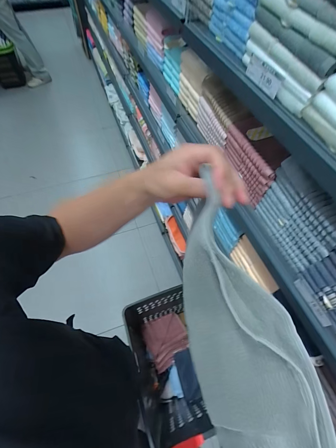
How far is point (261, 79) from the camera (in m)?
0.45
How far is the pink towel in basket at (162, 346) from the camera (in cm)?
120.1
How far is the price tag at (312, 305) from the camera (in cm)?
50.5
